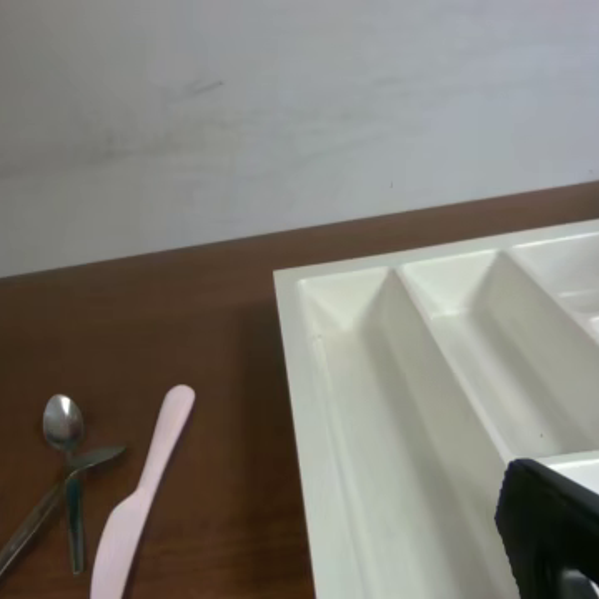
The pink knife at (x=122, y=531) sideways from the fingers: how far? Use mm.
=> 70mm left.
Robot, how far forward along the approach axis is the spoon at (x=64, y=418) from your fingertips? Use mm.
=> 225mm.
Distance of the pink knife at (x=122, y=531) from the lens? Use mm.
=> 301mm.
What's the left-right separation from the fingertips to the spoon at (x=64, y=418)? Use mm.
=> 126mm left.
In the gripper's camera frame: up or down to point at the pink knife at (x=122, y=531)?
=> Down.
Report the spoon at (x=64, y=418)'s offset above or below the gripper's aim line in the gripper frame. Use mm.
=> 162mm down.
